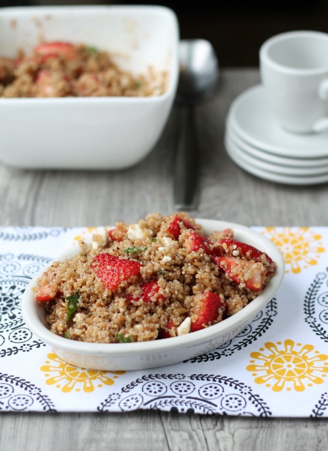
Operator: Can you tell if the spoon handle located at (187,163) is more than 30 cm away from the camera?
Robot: Yes
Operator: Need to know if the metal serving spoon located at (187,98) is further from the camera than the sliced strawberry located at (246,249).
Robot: Yes
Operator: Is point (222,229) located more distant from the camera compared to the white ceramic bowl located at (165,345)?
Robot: Yes
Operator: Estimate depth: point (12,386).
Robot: Somewhere near 55.7 cm.
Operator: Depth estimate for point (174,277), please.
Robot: About 57.0 cm from the camera.
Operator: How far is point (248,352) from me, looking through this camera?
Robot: I'd say 58.0 cm.
